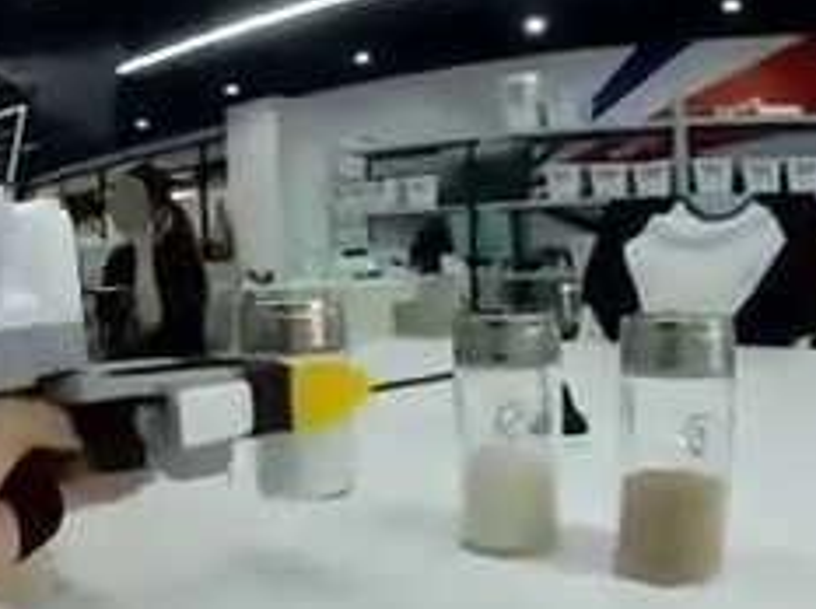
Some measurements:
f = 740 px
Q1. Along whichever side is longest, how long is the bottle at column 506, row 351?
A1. 12.0 cm

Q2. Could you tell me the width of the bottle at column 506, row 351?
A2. 4.9 cm

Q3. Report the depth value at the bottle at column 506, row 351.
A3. 35.1 cm

